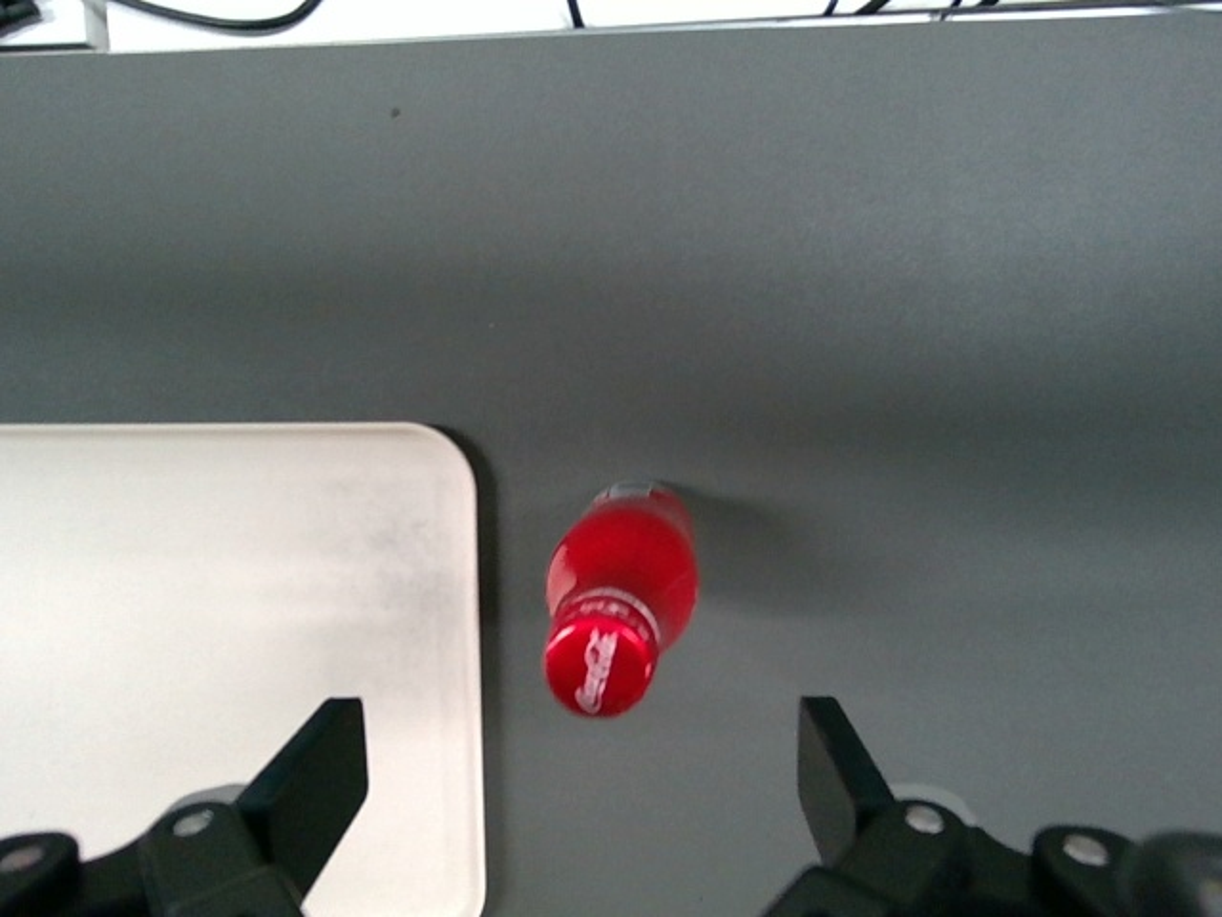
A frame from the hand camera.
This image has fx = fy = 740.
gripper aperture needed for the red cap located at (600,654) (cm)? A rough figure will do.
Somewhere near 3 centimeters.

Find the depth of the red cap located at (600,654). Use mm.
Estimated at 172 millimeters.

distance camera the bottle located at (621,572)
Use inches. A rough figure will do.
I'd say 8 inches.

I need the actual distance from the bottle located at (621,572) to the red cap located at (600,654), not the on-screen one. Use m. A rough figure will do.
0.04 meters or so.

